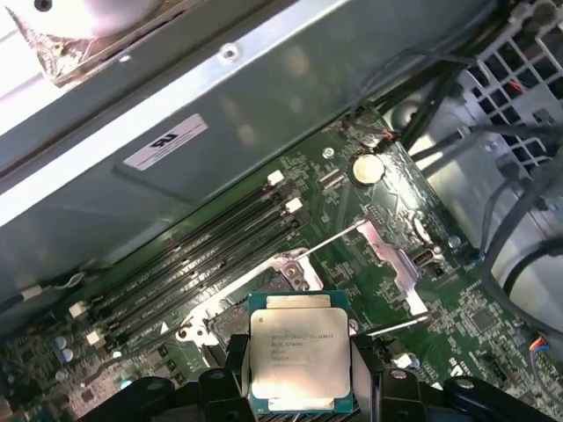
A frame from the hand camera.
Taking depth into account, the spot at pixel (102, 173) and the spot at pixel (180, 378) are 16 cm apart.
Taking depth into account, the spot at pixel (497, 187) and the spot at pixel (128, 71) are 25 cm apart.
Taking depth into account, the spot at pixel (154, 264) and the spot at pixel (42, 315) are 8 cm apart.
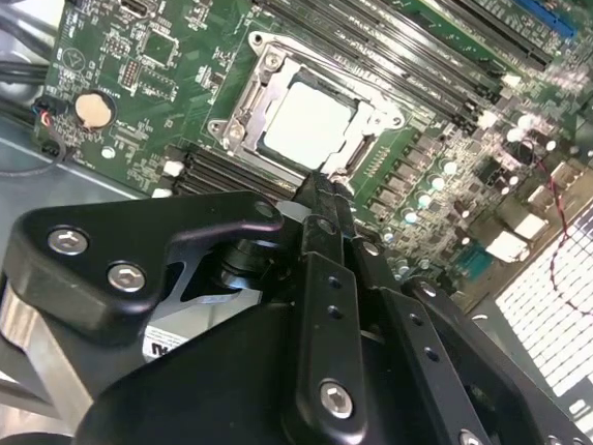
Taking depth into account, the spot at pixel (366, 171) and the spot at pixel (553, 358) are 15 cm apart.
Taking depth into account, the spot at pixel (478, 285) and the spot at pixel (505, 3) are 18 cm apart.
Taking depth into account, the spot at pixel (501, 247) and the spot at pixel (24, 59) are 31 cm apart.
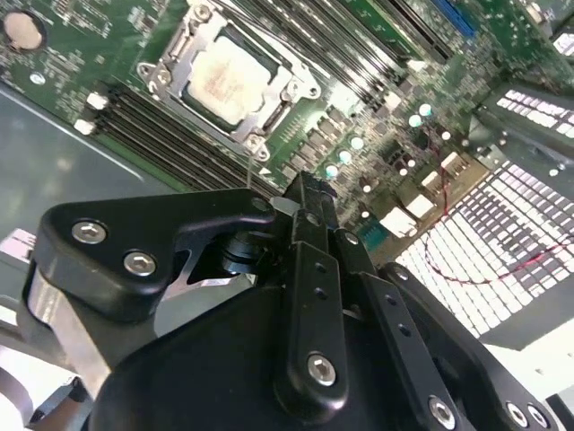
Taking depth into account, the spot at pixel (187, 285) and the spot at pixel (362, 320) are 5 cm apart.
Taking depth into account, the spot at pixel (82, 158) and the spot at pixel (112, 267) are 20 cm apart.
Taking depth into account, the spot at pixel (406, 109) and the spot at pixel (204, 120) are 14 cm apart.
